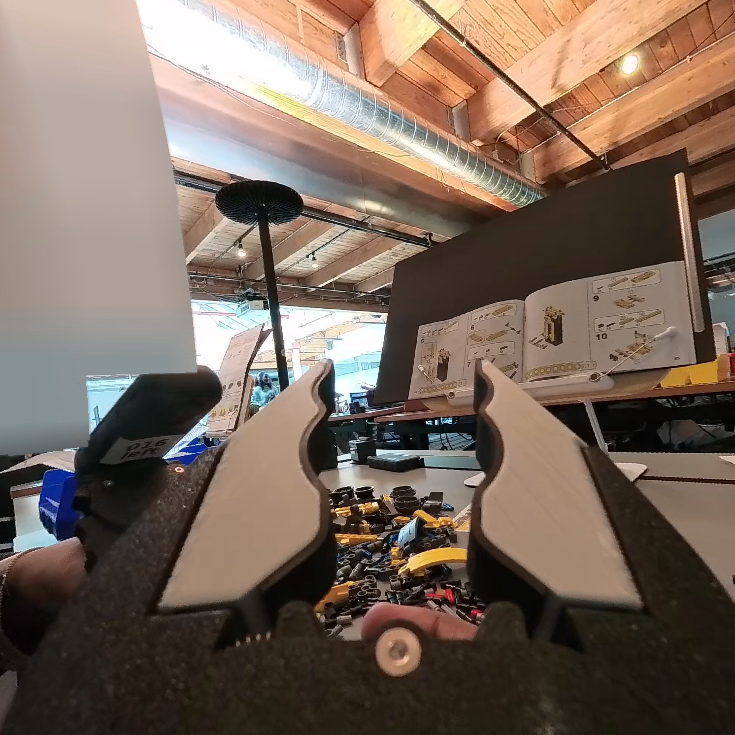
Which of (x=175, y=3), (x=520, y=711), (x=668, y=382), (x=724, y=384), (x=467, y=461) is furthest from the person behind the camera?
(x=175, y=3)

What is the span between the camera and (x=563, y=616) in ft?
0.183

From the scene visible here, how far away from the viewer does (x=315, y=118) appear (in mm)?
2888

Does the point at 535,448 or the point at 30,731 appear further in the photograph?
the point at 535,448

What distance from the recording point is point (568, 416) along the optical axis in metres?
1.918

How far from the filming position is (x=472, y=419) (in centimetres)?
236.6

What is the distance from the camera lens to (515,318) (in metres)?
0.534

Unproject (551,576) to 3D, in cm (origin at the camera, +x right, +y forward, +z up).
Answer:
(3.0, 6.0, -3.5)

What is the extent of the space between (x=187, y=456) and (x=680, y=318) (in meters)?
0.852

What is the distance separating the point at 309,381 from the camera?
120mm

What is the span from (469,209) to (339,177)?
1630 mm

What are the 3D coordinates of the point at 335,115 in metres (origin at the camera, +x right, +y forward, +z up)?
(-0.169, 2.620, 1.527)

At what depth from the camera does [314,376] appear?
12.2 cm

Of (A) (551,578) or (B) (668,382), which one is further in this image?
(B) (668,382)

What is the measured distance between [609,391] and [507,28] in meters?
3.725

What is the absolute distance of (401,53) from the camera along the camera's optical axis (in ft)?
9.017

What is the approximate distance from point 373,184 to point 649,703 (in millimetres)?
3775
